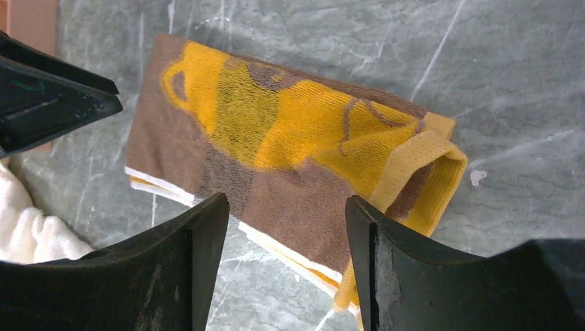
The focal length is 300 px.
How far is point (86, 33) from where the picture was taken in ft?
1.06

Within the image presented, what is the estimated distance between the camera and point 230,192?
0.23 m

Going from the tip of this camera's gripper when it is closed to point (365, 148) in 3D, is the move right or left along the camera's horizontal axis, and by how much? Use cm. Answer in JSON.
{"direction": "right", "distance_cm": 4.3}

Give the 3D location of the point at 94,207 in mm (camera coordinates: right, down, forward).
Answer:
(-233, 50, 339)

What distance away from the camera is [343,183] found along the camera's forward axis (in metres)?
0.18

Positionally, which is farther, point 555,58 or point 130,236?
point 130,236

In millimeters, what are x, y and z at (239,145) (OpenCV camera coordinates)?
(-42, -13, 218)

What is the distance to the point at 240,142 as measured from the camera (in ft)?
0.71

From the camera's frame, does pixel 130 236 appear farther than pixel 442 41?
Yes

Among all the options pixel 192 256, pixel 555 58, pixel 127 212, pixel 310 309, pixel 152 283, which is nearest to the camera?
pixel 152 283

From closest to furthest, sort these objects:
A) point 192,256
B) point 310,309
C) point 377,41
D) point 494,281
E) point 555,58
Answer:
point 494,281 → point 192,256 → point 555,58 → point 377,41 → point 310,309

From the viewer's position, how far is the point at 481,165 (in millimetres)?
167

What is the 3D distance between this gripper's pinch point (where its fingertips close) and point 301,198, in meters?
0.05

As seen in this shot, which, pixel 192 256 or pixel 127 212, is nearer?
pixel 192 256

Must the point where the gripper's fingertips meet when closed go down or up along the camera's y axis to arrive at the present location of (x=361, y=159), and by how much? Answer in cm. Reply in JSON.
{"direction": "up", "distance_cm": 2.1}

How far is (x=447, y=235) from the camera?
6.99 inches

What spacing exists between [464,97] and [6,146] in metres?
0.29

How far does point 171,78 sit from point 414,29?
0.579 ft

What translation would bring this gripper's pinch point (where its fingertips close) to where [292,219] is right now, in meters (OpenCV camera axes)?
(0.002, 0.018, 0.051)

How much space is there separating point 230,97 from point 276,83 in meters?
0.04

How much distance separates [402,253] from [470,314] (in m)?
0.03

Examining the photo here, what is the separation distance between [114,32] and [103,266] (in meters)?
0.33

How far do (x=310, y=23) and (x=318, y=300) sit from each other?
0.20 meters

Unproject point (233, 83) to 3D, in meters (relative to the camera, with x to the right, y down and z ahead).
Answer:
(-0.044, -0.055, 0.204)

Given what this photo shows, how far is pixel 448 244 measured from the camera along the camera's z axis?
178 mm

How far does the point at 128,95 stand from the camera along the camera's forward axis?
0.30 meters

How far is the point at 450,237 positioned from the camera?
0.581 feet
